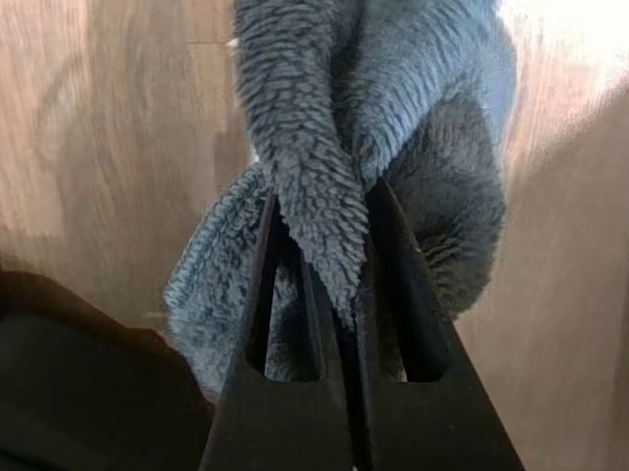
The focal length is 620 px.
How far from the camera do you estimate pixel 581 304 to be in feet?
1.90

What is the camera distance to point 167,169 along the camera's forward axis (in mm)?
487

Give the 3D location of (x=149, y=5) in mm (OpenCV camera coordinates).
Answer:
(-117, -162, 419)

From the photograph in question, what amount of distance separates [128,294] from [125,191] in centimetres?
10.6

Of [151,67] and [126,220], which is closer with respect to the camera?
[151,67]

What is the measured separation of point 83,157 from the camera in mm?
480

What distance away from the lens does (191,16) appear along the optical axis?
1.393 ft

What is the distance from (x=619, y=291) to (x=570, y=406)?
0.14 meters

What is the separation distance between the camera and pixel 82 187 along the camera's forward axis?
0.49 meters

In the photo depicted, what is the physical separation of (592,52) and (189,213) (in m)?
0.33

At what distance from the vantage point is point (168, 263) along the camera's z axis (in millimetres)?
537

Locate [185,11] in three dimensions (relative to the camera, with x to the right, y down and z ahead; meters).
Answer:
(-0.092, -0.158, 0.423)

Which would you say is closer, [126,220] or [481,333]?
[126,220]

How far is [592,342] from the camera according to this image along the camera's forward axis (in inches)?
23.54

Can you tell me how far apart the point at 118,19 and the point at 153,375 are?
0.29 metres

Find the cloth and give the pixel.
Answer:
(367, 82)

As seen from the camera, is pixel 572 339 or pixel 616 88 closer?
pixel 616 88

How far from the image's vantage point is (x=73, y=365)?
0.49 m
